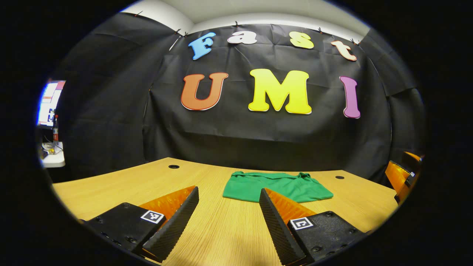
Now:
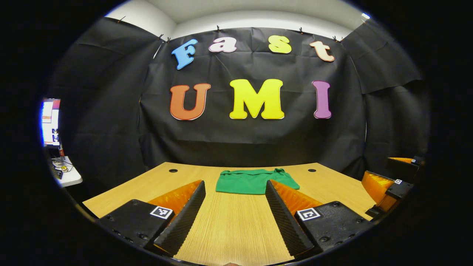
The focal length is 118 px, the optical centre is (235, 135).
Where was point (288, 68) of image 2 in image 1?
[312, 62]
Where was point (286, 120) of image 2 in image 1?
[313, 116]
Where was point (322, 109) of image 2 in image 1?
[351, 108]
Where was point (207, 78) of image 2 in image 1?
[224, 68]
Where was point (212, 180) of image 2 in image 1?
[220, 181]
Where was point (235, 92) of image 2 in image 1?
[256, 82]
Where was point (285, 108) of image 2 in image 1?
[312, 102]
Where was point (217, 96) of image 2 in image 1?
[235, 85]
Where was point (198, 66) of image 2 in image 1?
[216, 56]
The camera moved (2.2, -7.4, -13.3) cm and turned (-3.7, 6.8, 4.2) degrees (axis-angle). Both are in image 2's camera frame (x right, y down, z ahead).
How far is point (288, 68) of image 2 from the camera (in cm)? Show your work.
Match in image 1: (312, 62)
Lens distortion: too large to triangulate
Depth by eye ~ 69.2 cm
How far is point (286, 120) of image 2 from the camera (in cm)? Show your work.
Match in image 1: (313, 116)
Lens distortion: too large to triangulate
Depth by eye ~ 70.8 cm
